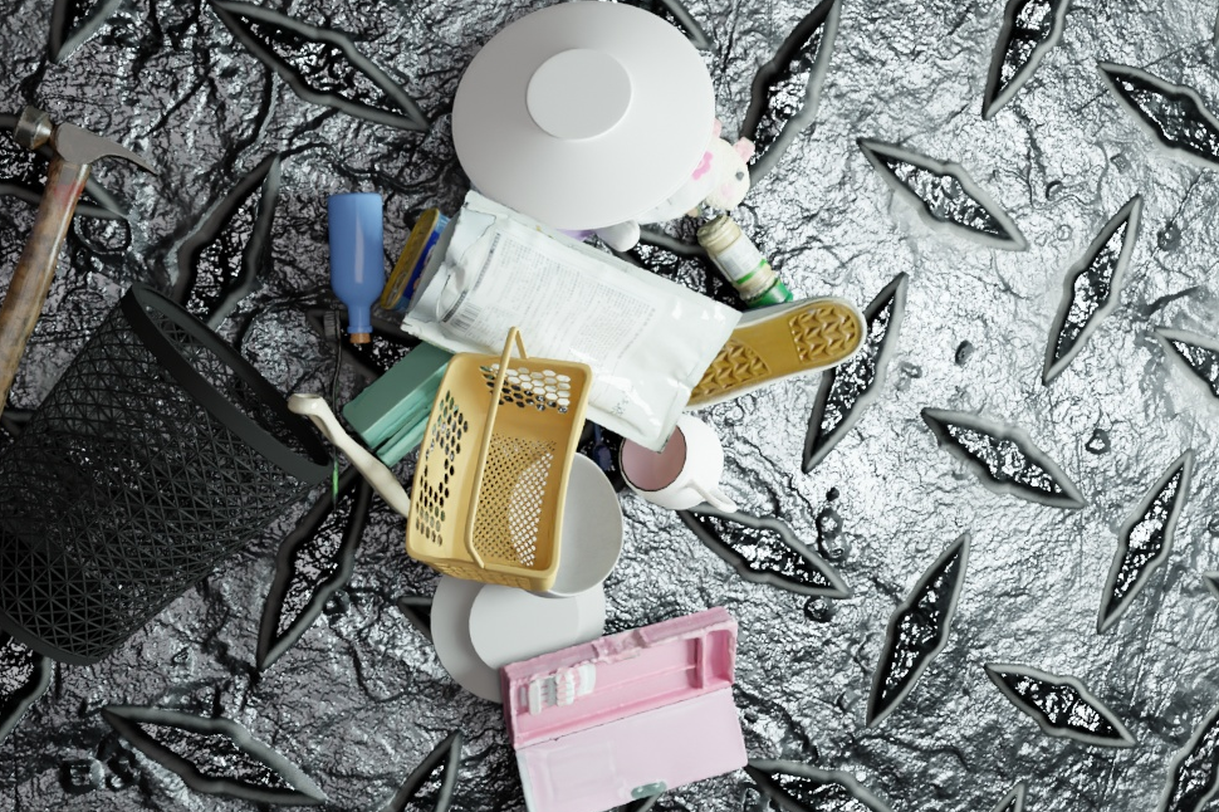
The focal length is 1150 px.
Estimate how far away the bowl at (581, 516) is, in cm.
106.0
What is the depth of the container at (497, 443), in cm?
93.0
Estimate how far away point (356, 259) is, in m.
0.997
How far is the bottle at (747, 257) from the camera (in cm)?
110.1
